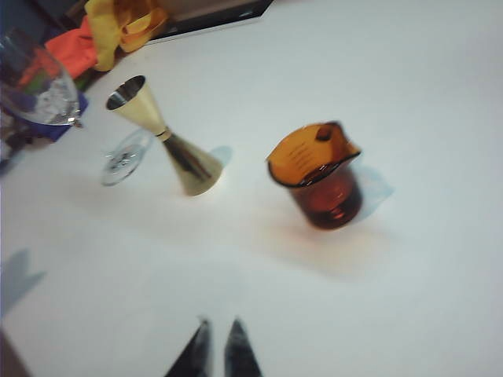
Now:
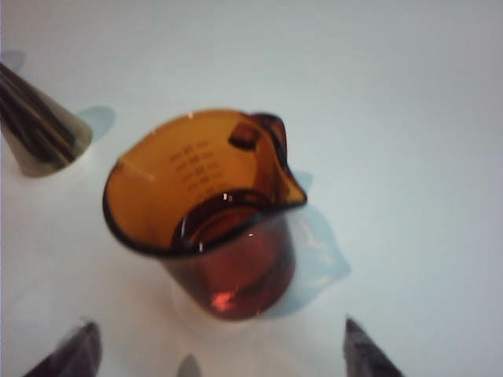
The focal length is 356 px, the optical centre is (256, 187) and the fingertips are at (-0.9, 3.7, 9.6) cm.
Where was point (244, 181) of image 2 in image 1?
[326, 158]
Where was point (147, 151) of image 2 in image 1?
[279, 153]
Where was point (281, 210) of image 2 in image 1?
[349, 158]
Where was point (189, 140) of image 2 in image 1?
[296, 143]
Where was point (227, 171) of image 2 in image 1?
[316, 155]
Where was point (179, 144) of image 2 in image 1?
[293, 146]
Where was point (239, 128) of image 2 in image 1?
[320, 131]
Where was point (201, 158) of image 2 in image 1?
[302, 151]
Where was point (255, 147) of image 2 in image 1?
[330, 138]
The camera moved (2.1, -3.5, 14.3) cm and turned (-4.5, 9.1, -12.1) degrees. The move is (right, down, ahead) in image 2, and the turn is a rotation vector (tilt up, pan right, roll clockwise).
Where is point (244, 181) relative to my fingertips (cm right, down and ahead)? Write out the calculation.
Same point in image 1: (326, 158)
Lens distortion: small
Without the rotation = (326, 158) rotated by (4.5, -9.1, 12.1) degrees = (277, 140)
Parallax in y = 140 - 181 = -41 px
Pixels from centre = 140 - 187 = -47 px
Depth = (focal length * move down - pixels from centre * move ahead) / parallax = (356 * (-3.5) - (-47) * 14.3) / (-41) = (-1246 - (-672.1)) / (-41) = -573.9 / (-41) = 14.0 cm
Right of the camera = (x - centre x) * depth / focal length = (244 - 256) * 14.0 / 356 = -0.5 cm
Down from the camera = (y - centre y) * depth / focal length = (181 - 187) * 14.0 / 356 = -0.2 cm
From the fingertips = (right, down, depth) - fingertips = (-0.5, -0.2, 14.0) - (-0.9, 3.7, 9.6) = (0.4, -3.9, 4.4) cm
Between the fingers? no
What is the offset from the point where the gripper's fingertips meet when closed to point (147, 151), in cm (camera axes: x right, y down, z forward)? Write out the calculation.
Same point in image 1: (279, 153)
Lens distortion: small
Without the rotation = (279, 153) rotated by (4.5, -9.1, 12.1) degrees = (232, 124)
Parallax in x = 232 - 147 = 85 px
Pixels from centre = 232 - 256 = -24 px
Depth = (focal length * move right - pixels from centre * move ahead) / parallax = (356 * 2.1 - (-24) * 14.3) / 85 = (747.6 - (-343.2)) / 85 = 1090.8 / 85 = 12.8 cm
Right of the camera = (x - centre x) * depth / focal length = (147 - 256) * 12.8 / 356 = -3.9 cm
Down from the camera = (y - centre y) * depth / focal length = (151 - 187) * 12.8 / 356 = -1.3 cm
From the fingertips = (right, down, depth) - fingertips = (-3.9, -1.3, 12.8) - (-0.9, 3.7, 9.6) = (-3.0, -5.0, 3.2) cm
Between the fingers? no
